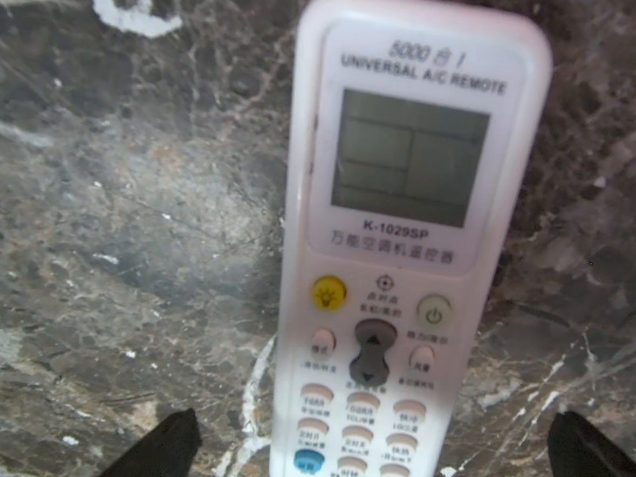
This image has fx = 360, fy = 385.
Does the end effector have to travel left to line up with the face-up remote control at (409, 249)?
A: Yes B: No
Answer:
B
